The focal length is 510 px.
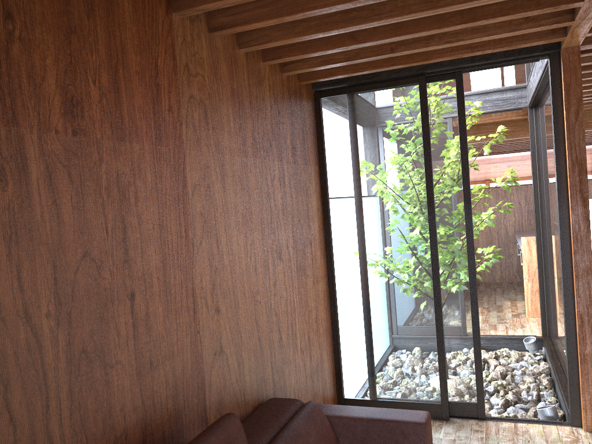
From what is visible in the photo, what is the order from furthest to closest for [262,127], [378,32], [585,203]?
[585,203] > [262,127] > [378,32]

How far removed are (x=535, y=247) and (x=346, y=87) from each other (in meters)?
3.49

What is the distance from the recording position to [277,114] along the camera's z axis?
9.66 ft

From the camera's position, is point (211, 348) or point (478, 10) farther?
point (478, 10)

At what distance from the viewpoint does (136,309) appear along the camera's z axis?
5.61 feet

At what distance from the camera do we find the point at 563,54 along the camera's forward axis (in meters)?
3.01

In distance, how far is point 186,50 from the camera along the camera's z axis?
2092mm

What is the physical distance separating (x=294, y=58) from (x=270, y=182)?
0.68 meters

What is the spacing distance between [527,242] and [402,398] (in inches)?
124

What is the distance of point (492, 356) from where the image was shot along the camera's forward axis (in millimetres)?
4904

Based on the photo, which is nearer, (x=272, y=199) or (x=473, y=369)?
(x=272, y=199)

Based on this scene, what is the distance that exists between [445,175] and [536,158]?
2085 millimetres

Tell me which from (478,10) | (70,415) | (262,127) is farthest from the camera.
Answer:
(262,127)

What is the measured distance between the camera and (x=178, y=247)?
1.96 metres

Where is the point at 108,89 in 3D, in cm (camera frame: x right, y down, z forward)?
(-63, -44, 165)

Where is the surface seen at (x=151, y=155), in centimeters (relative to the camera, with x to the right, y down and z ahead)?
(-55, -25, 183)

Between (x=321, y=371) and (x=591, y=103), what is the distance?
404cm

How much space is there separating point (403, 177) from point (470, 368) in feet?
4.39

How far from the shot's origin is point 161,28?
6.35ft

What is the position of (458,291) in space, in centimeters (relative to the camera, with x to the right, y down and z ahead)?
(102, 44, 339)

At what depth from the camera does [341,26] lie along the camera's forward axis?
2.35 meters

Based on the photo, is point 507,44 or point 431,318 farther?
point 431,318

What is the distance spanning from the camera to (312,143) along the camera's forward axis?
3.50 m
